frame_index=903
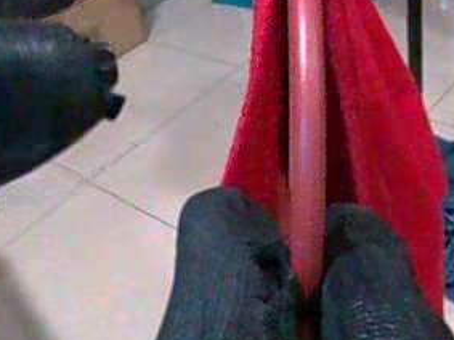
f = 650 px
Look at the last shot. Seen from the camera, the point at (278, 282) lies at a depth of 0.071 metres.
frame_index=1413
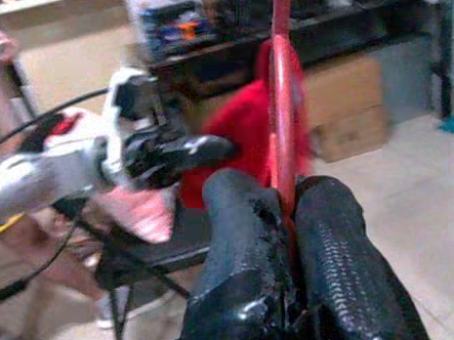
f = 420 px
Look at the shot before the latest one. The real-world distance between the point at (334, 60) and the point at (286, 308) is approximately 0.053 metres.
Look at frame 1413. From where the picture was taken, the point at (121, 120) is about 0.442 metres away.
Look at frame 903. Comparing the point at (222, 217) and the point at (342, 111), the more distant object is the point at (342, 111).
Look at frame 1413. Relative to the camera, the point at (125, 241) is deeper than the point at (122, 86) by 0.624 metres.
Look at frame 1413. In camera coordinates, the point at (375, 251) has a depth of 0.069 metres.
